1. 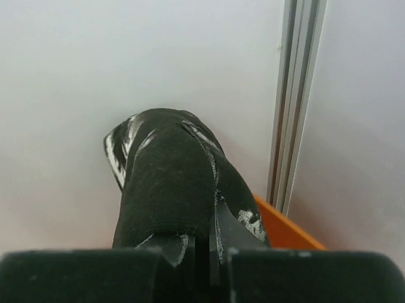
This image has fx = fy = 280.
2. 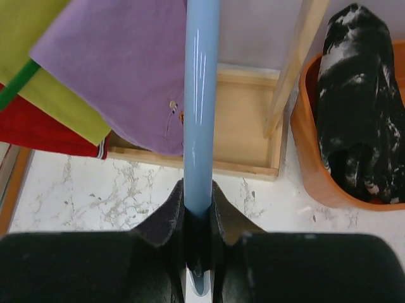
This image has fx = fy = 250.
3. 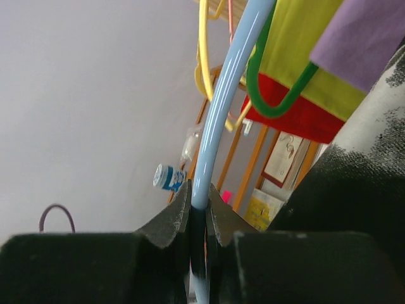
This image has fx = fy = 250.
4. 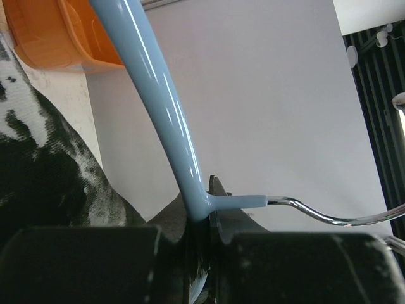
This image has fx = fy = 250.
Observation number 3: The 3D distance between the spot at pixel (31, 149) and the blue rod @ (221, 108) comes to 68.8 cm.
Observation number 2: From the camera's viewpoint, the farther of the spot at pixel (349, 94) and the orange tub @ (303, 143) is the orange tub @ (303, 143).
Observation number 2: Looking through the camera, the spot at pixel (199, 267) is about 10.8 cm away.
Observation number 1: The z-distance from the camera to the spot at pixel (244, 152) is 42.5 cm.
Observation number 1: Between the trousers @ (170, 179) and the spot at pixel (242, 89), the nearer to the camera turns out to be the trousers @ (170, 179).
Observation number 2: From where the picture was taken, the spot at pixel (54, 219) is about 54.8 cm away.
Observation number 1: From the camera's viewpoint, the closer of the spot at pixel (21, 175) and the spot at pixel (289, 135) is the spot at pixel (21, 175).
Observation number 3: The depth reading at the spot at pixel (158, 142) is 72.1 cm.
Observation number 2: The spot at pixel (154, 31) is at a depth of 32.0 cm.
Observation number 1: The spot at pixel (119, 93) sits 29.8 cm from the camera.
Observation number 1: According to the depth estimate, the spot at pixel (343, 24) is 26.7 cm from the camera.
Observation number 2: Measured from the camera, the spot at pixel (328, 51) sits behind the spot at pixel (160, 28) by 5.5 cm.
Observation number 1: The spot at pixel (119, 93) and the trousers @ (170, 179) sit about 21.0 cm from each other.
